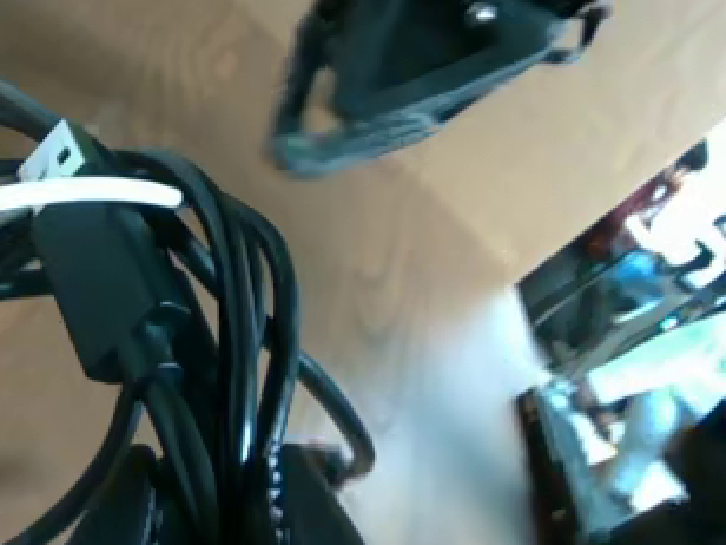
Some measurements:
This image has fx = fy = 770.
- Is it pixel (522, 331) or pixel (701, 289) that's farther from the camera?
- Pixel (701, 289)
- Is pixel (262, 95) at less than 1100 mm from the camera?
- Yes
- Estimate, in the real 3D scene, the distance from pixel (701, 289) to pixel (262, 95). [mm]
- 2058 mm
